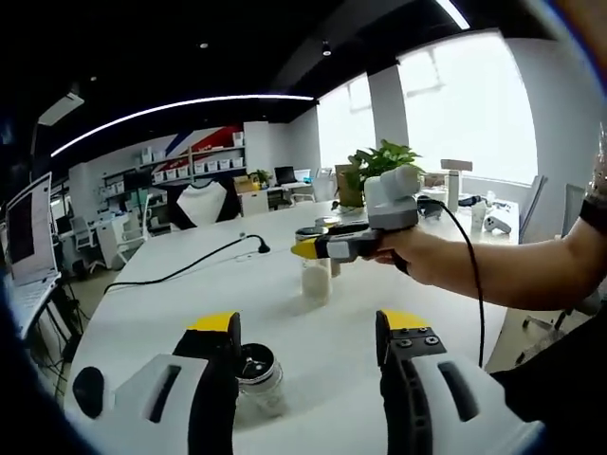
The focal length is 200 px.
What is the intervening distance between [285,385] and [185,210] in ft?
3.716

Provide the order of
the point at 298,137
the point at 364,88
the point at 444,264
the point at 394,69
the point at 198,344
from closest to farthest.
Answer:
the point at 198,344 < the point at 444,264 < the point at 394,69 < the point at 364,88 < the point at 298,137

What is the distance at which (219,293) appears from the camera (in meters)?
0.379

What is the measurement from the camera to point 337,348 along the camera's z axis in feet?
0.763

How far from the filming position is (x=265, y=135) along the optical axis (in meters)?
4.925

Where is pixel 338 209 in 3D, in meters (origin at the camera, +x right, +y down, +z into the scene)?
(0.154, -0.086, 1.078)

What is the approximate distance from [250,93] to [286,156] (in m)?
2.374

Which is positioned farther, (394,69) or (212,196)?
(394,69)

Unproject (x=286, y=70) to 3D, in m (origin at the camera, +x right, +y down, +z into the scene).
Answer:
(-0.397, -2.680, 2.665)

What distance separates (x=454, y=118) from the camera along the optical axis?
5.304ft

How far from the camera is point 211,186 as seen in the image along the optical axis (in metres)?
1.132

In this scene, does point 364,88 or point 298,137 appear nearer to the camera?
point 364,88

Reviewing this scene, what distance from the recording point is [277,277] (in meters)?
0.440

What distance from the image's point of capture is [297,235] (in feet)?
1.045

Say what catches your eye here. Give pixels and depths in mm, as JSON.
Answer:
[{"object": "small jar", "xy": [256, 374], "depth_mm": 116}]

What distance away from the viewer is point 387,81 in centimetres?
218.8

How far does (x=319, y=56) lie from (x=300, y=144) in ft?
8.932

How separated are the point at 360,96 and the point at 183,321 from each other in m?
3.662
